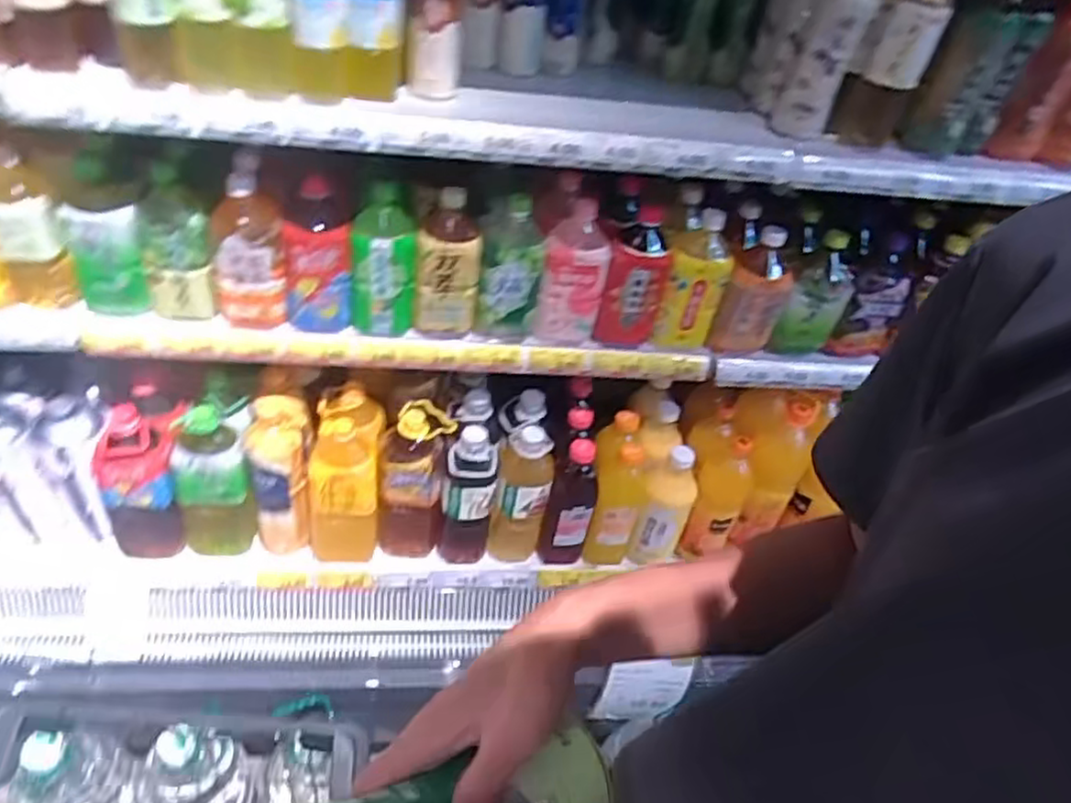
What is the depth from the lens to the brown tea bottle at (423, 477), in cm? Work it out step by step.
Edges: (427, 399), (399, 556)
Actual size across the view ≈ 26.2 cm
Size in the image = sqrt((427 - 399)^2 + (556 - 399)^2) = 159 px
Focal length ≈ 710 px
Distance = focal length * actual size / size in the image = 710 * 26.2 / 159 = 117.0 cm
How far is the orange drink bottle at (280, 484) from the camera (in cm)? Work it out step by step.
Edges: (276, 394), (275, 554)
Actual size across the view ≈ 25.9 cm
Size in the image = sqrt((276 - 275)^2 + (554 - 394)^2) = 160 px
Distance = focal length * actual size / size in the image = 710 * 25.9 / 160 = 114.9 cm
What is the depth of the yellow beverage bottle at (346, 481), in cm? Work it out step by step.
Edges: (352, 379), (338, 562)
Actual size across the view ≈ 30.0 cm
Size in the image = sqrt((352 - 338)^2 + (562 - 379)^2) = 184 px
Distance = focal length * actual size / size in the image = 710 * 30.0 / 184 = 115.8 cm
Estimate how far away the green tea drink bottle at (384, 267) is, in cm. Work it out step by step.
Edges: (384, 179), (384, 336)
Actual size across the view ≈ 21.5 cm
Size in the image = 336 - 179 = 157 px
Distance = focal length * actual size / size in the image = 710 * 21.5 / 157 = 97.2 cm
